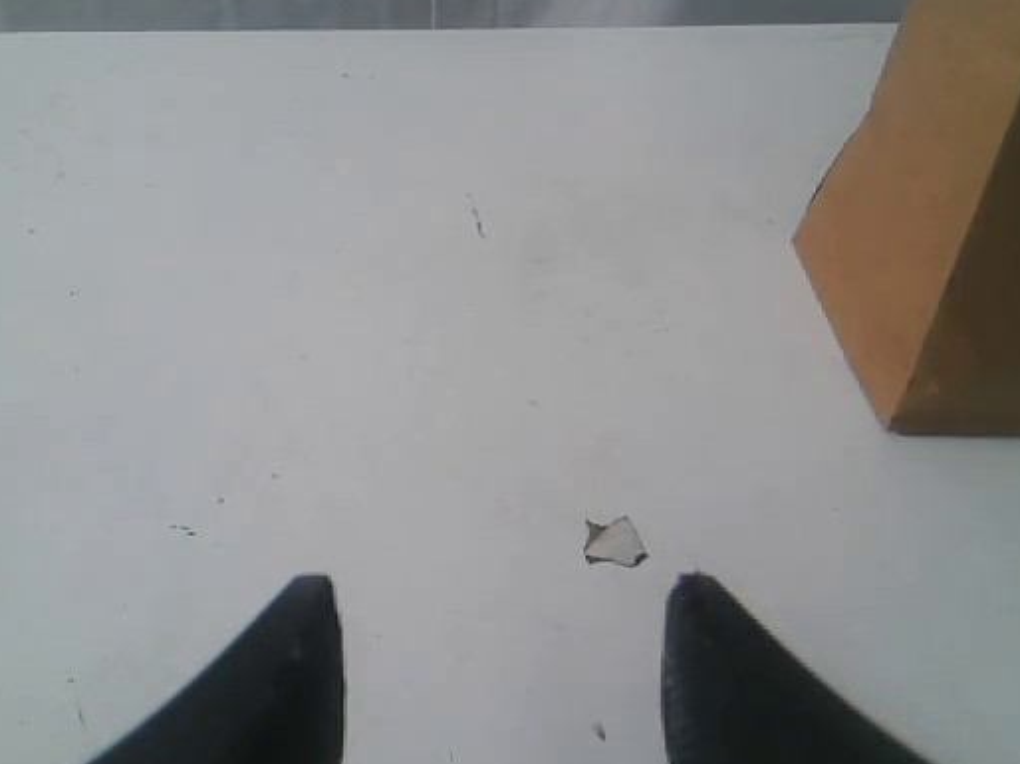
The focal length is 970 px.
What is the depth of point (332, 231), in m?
0.50
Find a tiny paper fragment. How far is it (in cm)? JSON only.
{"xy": [614, 540], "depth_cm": 34.0}
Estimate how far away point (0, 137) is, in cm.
55.8
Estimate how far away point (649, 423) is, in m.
0.39
